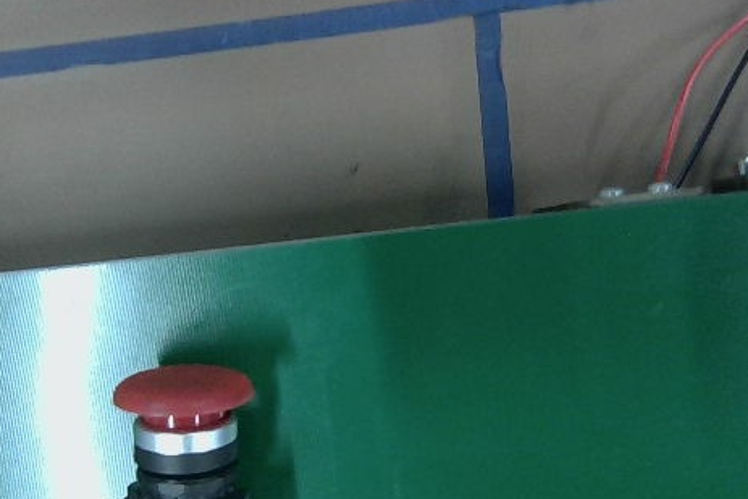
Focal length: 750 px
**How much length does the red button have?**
0.039 metres

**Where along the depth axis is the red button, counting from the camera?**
0.212 metres

